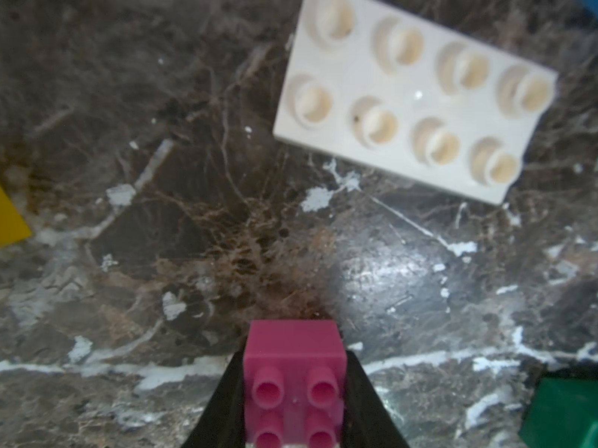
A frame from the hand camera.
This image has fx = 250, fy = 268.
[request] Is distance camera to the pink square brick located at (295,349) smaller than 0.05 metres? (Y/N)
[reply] N.
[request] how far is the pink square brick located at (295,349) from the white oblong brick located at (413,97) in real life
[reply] 0.073 metres.
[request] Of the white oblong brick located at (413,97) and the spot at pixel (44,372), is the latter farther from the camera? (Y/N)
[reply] Y.
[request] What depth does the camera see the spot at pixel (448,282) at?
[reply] 0.096 metres.
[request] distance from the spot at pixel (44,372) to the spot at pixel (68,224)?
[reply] 0.058 metres.
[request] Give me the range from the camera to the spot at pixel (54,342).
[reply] 0.090 metres.
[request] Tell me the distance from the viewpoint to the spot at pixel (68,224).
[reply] 0.080 metres.
